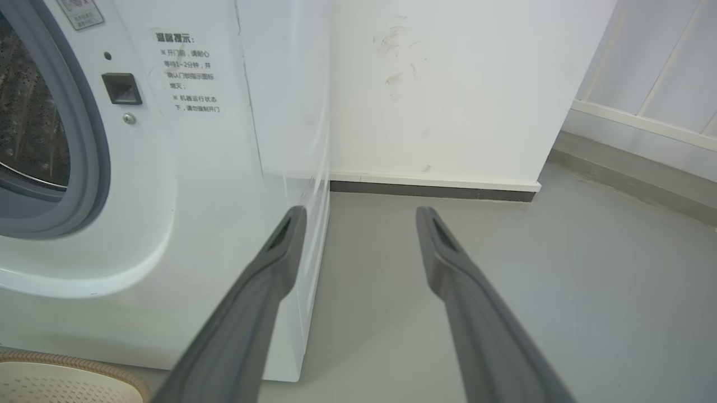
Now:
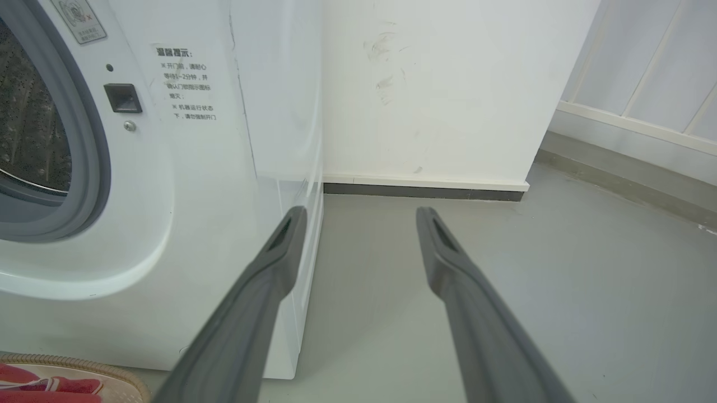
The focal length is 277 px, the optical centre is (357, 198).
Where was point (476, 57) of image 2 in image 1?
[489, 53]
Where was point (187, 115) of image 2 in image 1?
[189, 107]
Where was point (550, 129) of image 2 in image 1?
[563, 128]
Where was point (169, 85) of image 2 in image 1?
[169, 74]
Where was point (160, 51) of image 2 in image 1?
[160, 37]
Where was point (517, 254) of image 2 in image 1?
[528, 257]
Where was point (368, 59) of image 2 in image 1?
[377, 54]
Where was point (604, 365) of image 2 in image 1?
[618, 373]
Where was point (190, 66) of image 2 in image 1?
[192, 53]
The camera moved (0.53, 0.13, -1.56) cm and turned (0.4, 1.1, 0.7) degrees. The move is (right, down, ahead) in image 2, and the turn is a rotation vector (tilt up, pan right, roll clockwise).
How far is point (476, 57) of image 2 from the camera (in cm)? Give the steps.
Match in image 1: (489, 53)
Lens distortion: small
With the camera's turn undone = (489, 53) rotated by (-0.4, -1.1, -0.7) degrees = (480, 55)
Disparity in x = 480 - 476 = 4 px, too small to triangulate
Estimated depth: about 73.3 cm
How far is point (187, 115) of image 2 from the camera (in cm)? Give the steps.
Match in image 1: (189, 107)
Lens distortion: small
With the camera's turn undone = (189, 107) rotated by (-0.4, -1.1, -0.7) degrees = (181, 110)
Disparity in x = 181 - 187 = -6 px, too small to triangulate
Estimated depth: about 19.9 cm
